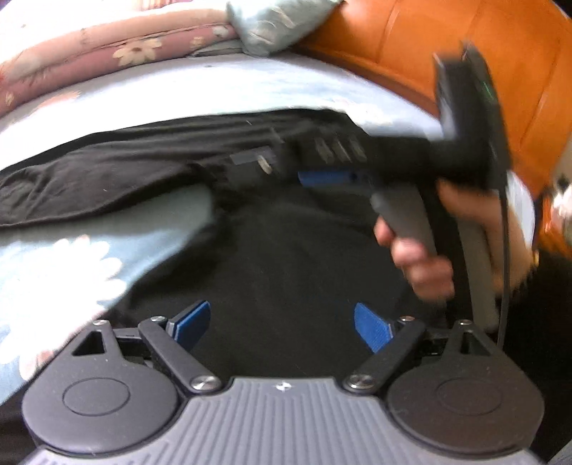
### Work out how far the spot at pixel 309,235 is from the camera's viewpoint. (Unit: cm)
About 23.7 centimeters

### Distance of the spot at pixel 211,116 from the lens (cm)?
About 37.3 centimeters

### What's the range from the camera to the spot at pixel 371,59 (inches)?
About 27.7 inches

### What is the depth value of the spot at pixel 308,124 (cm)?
About 38.5 centimeters

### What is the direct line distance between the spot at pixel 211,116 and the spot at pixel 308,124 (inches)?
About 6.0 inches

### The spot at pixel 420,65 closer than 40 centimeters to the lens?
No

